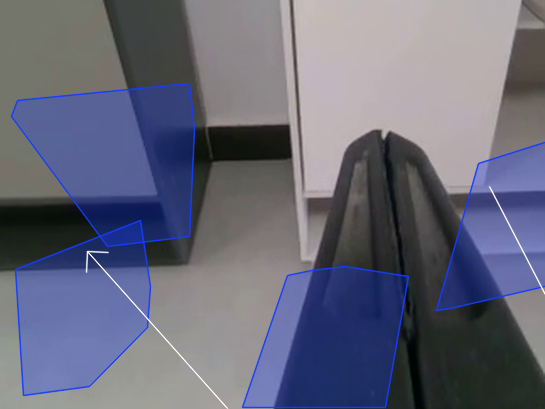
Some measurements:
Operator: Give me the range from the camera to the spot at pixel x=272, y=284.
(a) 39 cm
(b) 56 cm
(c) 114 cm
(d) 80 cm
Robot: d
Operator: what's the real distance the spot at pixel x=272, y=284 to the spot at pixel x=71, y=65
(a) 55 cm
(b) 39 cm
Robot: b
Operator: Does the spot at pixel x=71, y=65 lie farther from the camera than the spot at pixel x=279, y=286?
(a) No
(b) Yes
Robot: a
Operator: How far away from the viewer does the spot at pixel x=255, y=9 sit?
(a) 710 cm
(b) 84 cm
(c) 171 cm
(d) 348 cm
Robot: b
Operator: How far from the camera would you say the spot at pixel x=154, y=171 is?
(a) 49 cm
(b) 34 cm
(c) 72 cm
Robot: c
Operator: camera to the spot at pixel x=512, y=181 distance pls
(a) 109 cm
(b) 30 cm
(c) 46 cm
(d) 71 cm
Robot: d
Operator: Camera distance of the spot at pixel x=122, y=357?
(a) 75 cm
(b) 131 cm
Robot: a
